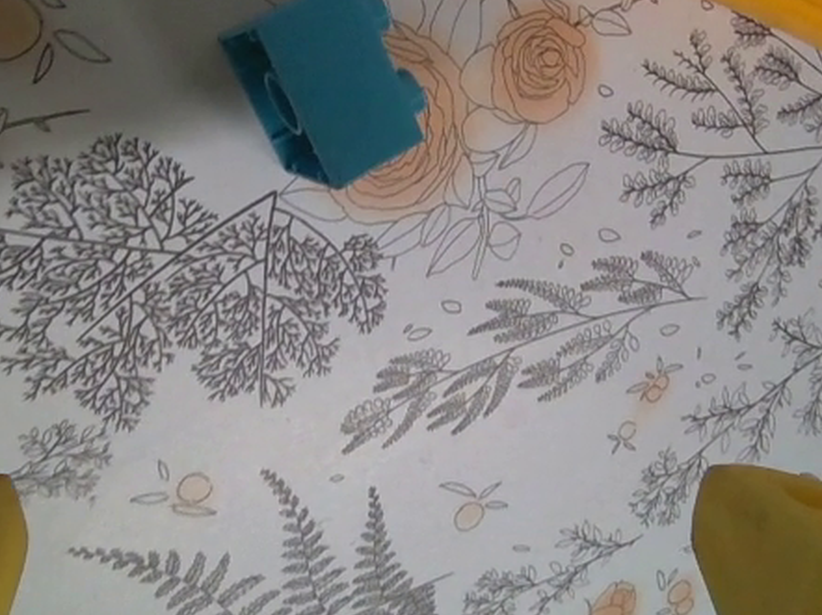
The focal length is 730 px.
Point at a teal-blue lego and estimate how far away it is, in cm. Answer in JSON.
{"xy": [335, 106], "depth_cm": 12.2}
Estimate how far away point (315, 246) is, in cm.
16.0
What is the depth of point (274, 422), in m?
0.164
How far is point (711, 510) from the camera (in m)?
0.090
